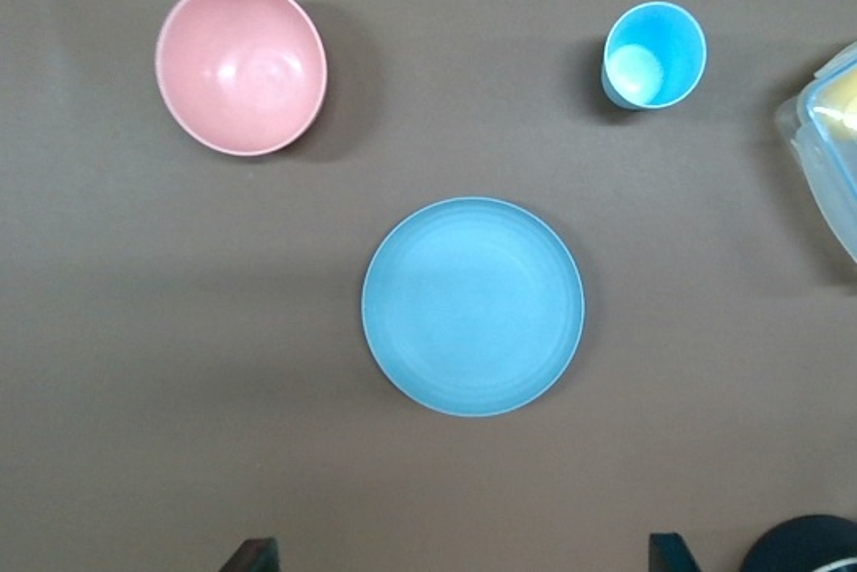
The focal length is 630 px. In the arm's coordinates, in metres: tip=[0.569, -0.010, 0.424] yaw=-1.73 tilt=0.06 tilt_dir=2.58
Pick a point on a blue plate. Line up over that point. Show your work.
Blue plate: pixel (473, 289)
Spot straight below the gripper: (501, 303)
Gap right in the image ≈ -0.025 m
Gap up in the image ≈ 0.013 m
Image right, in the arm's axes = (cos(yaw), sin(yaw)) = (cos(-1.73), sin(-1.73)) = (-0.159, -0.987)
Image up, in the arm's axes = (-sin(yaw), cos(yaw)) = (0.987, -0.159)
Move = gap right × image right + gap up × image up = -0.025 × (-0.159, -0.987) + 0.013 × (0.987, -0.159) = (0.017, 0.023) m
Target = tip + move = (0.569, -0.010) + (0.017, 0.023) = (0.586, 0.013) m
Distance to move = √(0.017² + 0.023²) = 0.029 m
Lined up to begin with (within 0.02 m)? 0.029 ≥ 0.02, so no
